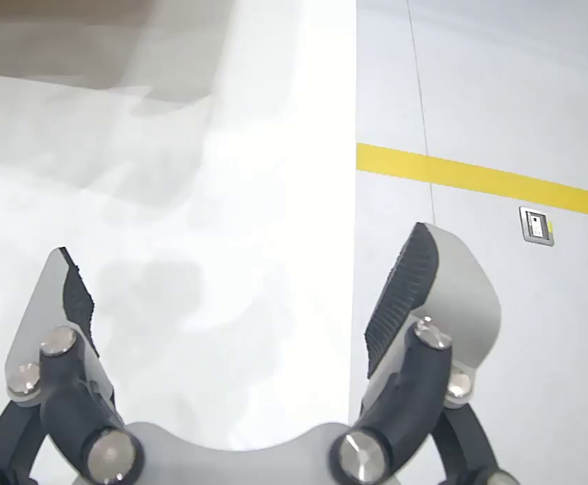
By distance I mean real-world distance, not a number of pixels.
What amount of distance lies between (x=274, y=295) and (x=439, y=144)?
3.157 ft

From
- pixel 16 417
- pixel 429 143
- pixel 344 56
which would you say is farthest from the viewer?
pixel 429 143

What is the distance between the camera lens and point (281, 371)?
25.2 centimetres

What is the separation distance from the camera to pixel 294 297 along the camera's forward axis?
266mm

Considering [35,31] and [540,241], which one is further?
[540,241]

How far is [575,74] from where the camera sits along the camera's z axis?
1277mm

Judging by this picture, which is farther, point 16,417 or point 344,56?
point 344,56

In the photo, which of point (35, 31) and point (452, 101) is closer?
point (35, 31)

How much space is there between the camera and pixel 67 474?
0.212 metres

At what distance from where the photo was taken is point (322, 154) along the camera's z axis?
0.983 ft

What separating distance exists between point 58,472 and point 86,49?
33.6cm

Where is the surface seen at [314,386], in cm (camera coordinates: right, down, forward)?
(1.3, 10.5, 25.5)

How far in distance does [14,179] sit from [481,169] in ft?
3.772

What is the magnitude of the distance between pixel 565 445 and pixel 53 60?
1.329 metres

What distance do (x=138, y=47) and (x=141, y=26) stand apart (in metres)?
0.026

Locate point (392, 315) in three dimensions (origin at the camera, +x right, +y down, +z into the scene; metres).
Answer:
(0.026, 0.020, 0.096)

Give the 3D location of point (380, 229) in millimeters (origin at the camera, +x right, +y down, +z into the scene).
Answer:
(228, -28, 937)

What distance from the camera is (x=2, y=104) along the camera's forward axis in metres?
0.237

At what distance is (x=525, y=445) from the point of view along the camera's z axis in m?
0.907

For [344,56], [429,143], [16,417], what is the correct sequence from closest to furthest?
1. [16,417]
2. [344,56]
3. [429,143]

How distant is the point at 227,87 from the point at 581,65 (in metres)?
1.658

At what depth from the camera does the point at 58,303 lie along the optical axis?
0.274 ft

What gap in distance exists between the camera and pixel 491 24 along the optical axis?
1236mm
